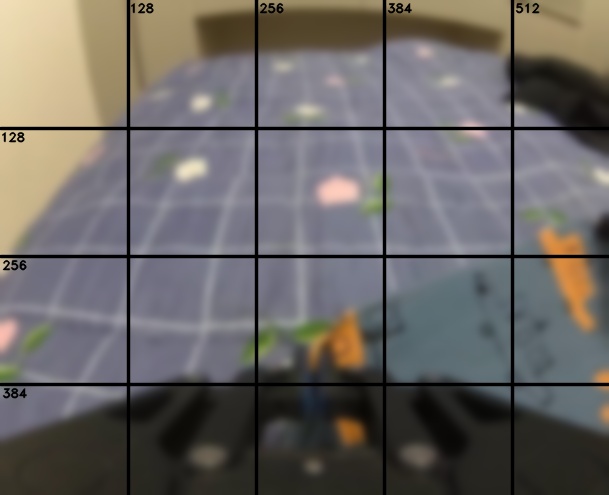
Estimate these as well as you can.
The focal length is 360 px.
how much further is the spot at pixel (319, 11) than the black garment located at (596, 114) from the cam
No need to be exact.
0.83 meters
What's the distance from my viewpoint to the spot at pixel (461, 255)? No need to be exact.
0.28 meters
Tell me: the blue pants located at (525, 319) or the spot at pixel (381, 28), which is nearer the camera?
the blue pants located at (525, 319)
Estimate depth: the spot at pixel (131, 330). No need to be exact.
0.22 meters
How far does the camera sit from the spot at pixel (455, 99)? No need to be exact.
0.58 meters
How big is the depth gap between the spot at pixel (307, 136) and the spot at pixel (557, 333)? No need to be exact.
0.25 meters
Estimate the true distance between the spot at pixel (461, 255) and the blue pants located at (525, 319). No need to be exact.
0.09 meters
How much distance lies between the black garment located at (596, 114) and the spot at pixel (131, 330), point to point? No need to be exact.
0.79 meters
